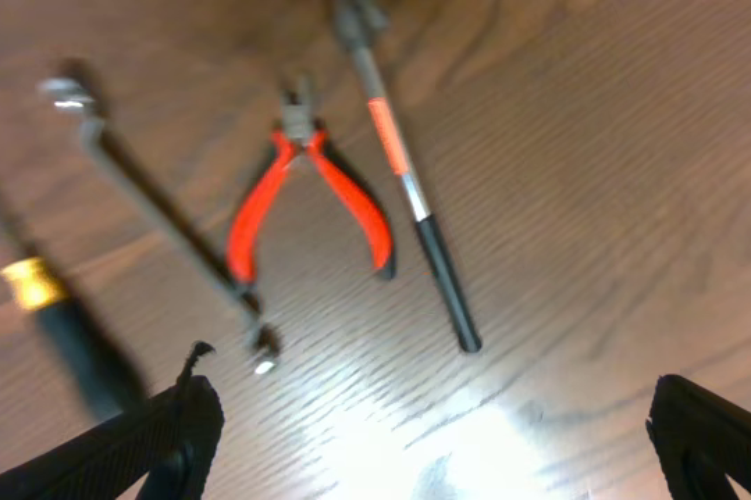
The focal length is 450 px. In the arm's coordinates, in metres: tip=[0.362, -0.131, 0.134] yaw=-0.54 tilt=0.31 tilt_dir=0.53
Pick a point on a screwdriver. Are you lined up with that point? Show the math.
Screwdriver: pixel (109, 382)
Spot straight below the gripper: (390, 272)
Offset right in the image ≈ -0.137 m
Offset up in the image ≈ -0.051 m
Image right, in the arm's axes = (cos(yaw), sin(yaw)) = (cos(-0.54), sin(-0.54)) = (0.858, -0.514)
Image up, in the arm's axes = (-sin(yaw), cos(yaw)) = (0.514, 0.858)
Move = offset right * image right + offset up * image up = -0.137 * (0.858, -0.514) + (-0.051) * (0.514, 0.858) = (-0.144, 0.027) m
New position = tip + move = (0.362, -0.131) + (-0.144, 0.027) = (0.218, -0.104) m
Length of the move = sqrt((-0.144)^2 + 0.027^2) = 0.147 m
Lined up (within 0.02 m)? 0.147 >= 0.02, so no
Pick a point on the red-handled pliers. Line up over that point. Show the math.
Red-handled pliers: pixel (301, 139)
Spot straight below the gripper: (390, 272)
Offset right in the image ≈ -0.042 m
Offset up in the image ≈ 0.067 m
Image right, in the arm's axes = (cos(yaw), sin(yaw)) = (cos(-0.54), sin(-0.54)) = (0.858, -0.514)
Image up, in the arm's axes = (-sin(yaw), cos(yaw)) = (0.514, 0.858)
Move = offset right * image right + offset up * image up = -0.042 * (0.858, -0.514) + 0.067 * (0.514, 0.858) = (-0.002, 0.079) m
New position = tip + move = (0.362, -0.131) + (-0.002, 0.079) = (0.360, -0.052) m
Length of the move = sqrt((-0.002)^2 + 0.079^2) = 0.079 m
Lined up to begin with (within 0.02 m)? 0.079 >= 0.02, so no
